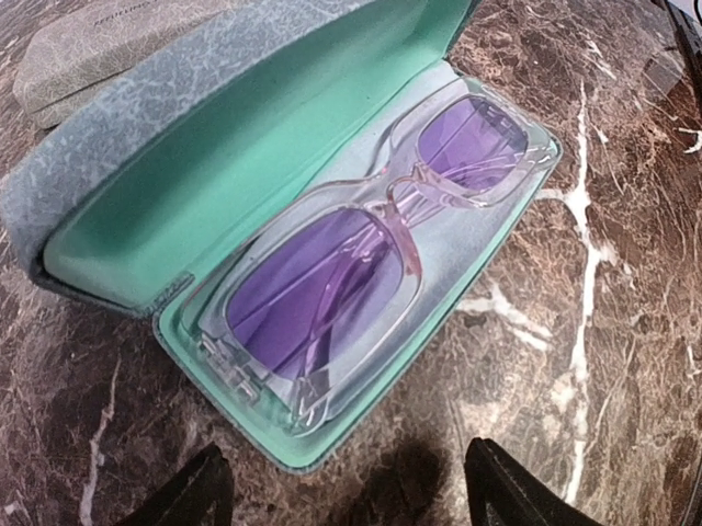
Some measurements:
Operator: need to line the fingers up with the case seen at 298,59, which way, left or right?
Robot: left
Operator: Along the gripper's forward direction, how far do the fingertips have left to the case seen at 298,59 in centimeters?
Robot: 1.1
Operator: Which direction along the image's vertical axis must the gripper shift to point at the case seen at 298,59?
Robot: up
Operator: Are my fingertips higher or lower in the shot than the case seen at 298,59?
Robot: lower
